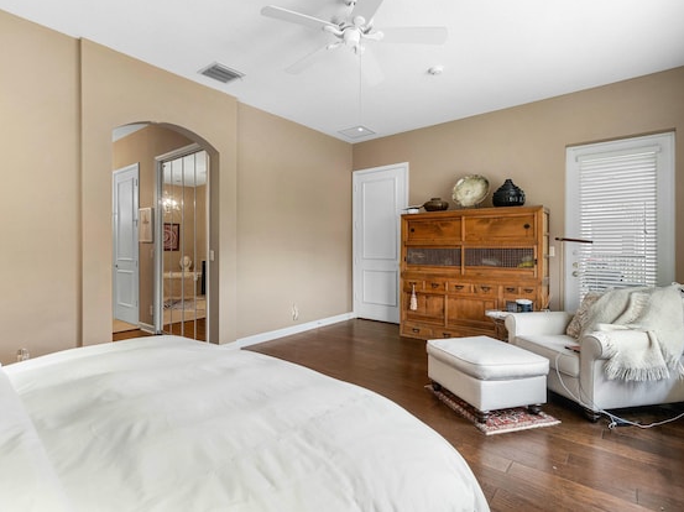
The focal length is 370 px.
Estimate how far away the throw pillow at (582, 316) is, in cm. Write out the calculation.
Edges: (595, 291), (570, 336)
Real size ≈ 42.3 cm
Size in pixels = √((595 − 570)² + (336 − 291)²) = 51 px
Depth = focal length × real size / size in pixels = 370 × 42.3 / 51 = 306.9 cm
